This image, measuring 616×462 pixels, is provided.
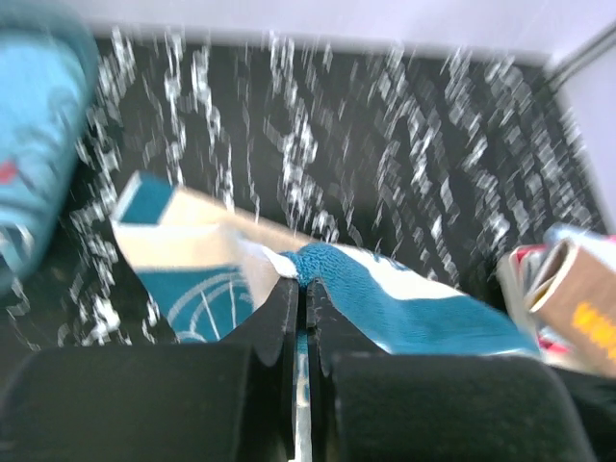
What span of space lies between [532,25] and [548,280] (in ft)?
1.619

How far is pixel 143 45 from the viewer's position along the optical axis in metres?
0.547

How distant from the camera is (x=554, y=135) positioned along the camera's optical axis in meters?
0.736

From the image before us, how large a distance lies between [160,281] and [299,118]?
317mm

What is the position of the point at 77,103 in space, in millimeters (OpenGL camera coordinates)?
(-268, 152, -430)

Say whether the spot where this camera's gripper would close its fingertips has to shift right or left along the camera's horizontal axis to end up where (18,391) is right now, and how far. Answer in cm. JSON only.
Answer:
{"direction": "left", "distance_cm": 2.3}

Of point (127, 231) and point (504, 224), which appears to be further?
point (504, 224)

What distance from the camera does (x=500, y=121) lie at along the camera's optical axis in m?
0.705

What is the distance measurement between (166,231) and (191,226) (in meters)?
0.031

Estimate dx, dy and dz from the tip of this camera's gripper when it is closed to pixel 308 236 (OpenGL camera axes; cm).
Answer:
(0.1, 1.7, -38.7)

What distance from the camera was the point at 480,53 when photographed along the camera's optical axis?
0.742 metres

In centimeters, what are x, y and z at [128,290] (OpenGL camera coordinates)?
(-21.9, -6.8, -45.2)

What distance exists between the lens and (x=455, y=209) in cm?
62.0

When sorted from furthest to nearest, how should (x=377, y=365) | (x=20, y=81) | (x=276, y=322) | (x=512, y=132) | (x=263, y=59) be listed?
(x=512, y=132) > (x=263, y=59) > (x=20, y=81) > (x=276, y=322) > (x=377, y=365)

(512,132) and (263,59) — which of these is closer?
(263,59)

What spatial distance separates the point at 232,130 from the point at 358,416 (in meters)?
0.556

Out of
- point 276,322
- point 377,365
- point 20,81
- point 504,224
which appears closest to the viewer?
point 377,365

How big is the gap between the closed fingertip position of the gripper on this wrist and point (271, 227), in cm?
37.9

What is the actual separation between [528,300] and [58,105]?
0.652 meters

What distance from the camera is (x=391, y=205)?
588mm

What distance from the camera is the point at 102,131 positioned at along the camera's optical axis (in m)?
0.496

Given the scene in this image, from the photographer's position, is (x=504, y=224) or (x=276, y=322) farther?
(x=504, y=224)

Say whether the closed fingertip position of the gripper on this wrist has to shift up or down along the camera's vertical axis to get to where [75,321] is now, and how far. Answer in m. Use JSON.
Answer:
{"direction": "down", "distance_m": 0.082}

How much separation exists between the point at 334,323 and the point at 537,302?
51.4cm

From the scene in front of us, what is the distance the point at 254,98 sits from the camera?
57.3 centimetres

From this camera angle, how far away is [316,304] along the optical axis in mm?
105

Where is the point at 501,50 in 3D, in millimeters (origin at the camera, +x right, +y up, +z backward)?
(388, 371, -749)
